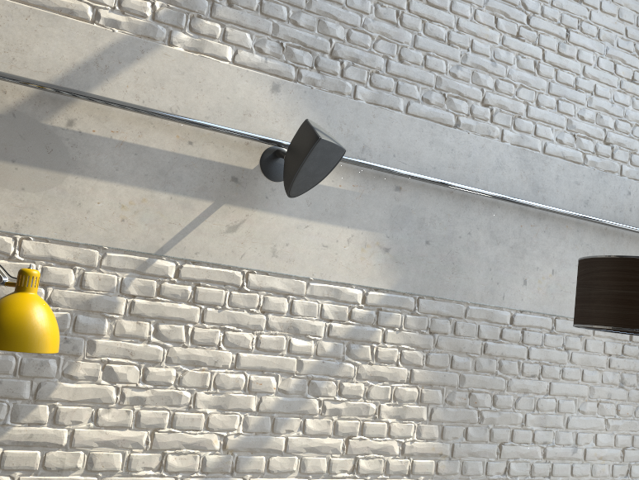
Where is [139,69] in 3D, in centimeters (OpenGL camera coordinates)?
(-66, 62, -270)

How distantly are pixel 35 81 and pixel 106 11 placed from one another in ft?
1.27

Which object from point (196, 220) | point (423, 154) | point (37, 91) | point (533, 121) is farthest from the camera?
point (533, 121)

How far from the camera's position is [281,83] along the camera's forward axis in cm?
295

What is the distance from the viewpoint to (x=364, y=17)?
314 cm

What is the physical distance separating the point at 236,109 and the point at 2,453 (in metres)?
1.46

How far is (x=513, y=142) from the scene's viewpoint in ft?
11.5

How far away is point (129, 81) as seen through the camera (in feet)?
8.79

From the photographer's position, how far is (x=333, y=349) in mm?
3005

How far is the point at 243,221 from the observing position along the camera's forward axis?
2.85 metres

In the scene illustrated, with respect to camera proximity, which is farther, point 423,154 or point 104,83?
point 423,154

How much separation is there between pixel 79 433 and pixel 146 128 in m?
1.10

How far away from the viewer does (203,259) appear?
9.11 ft

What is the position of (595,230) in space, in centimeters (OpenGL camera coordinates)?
(142, 5, -371)

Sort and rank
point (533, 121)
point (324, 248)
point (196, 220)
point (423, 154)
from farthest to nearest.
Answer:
point (533, 121)
point (423, 154)
point (324, 248)
point (196, 220)

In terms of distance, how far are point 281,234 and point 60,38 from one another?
107 cm

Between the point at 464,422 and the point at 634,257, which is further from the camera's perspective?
the point at 464,422

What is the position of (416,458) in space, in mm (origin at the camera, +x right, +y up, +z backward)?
(421, -944, -3176)

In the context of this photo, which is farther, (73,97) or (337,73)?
(337,73)

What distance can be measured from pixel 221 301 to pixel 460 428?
1.27 meters

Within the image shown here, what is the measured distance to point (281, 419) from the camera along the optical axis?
9.49ft

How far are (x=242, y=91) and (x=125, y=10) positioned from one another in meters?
0.52

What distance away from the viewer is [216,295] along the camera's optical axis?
2793 mm
